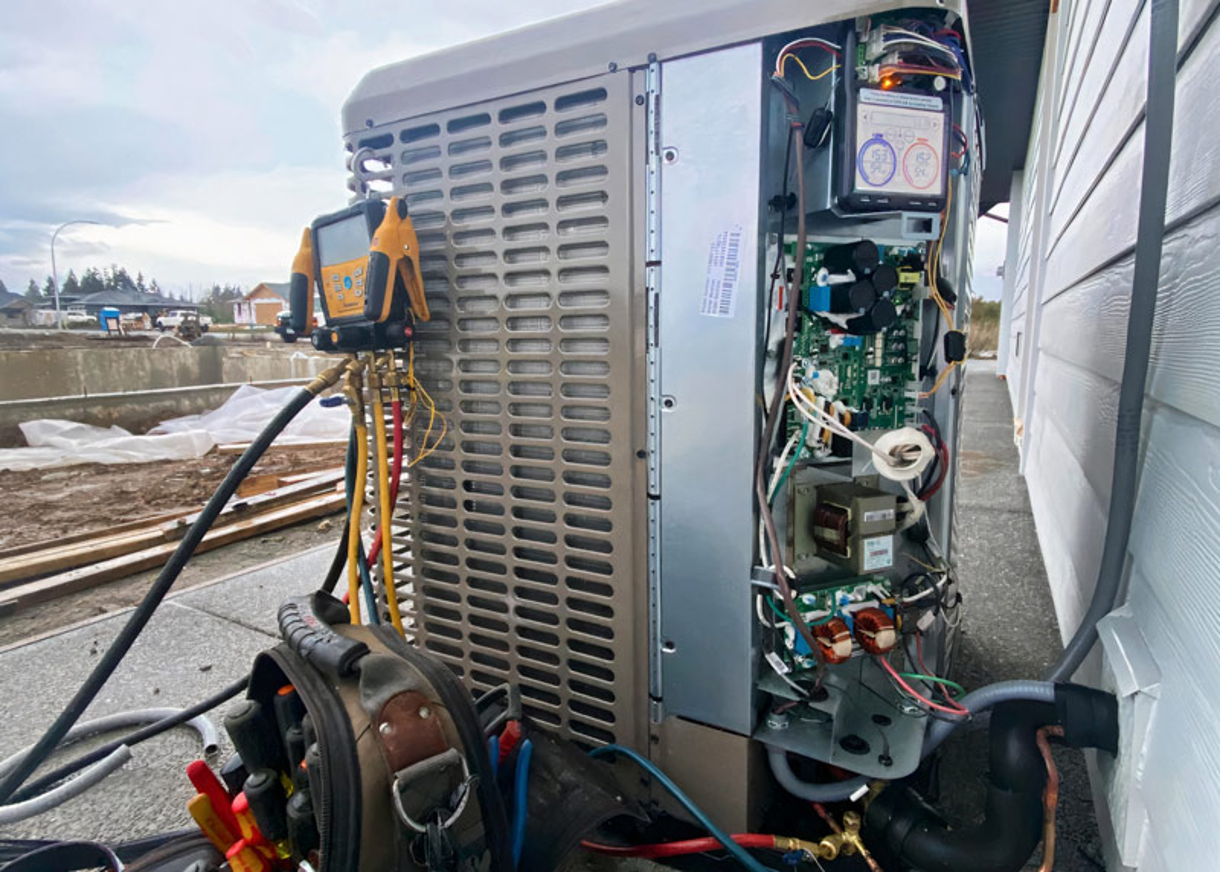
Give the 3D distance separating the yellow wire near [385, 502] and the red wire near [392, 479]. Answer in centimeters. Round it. 4
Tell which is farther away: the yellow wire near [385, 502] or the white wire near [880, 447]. yellow wire
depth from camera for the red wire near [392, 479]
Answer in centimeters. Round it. 100
